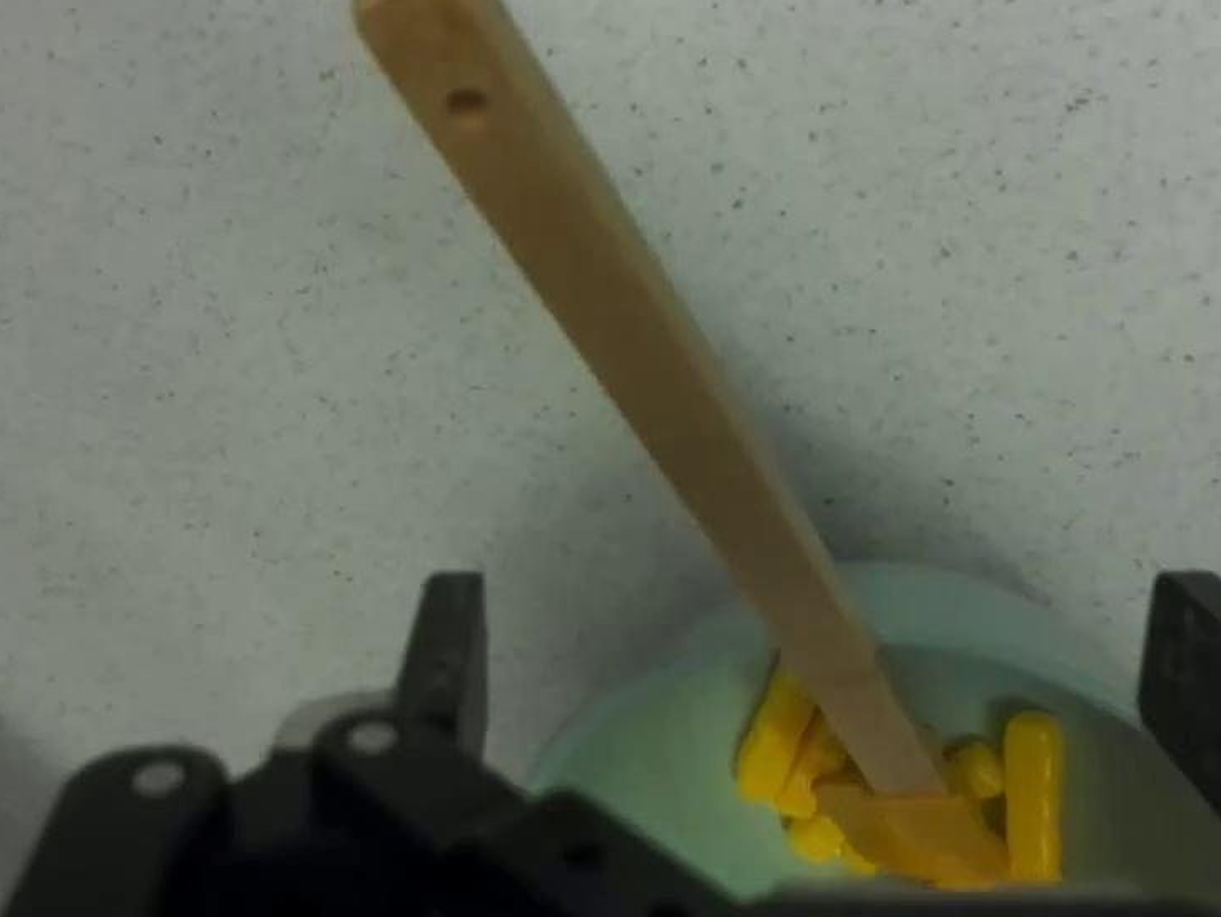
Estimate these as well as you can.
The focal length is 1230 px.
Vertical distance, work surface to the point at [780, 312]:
0.0 cm
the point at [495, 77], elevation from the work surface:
16.4 cm
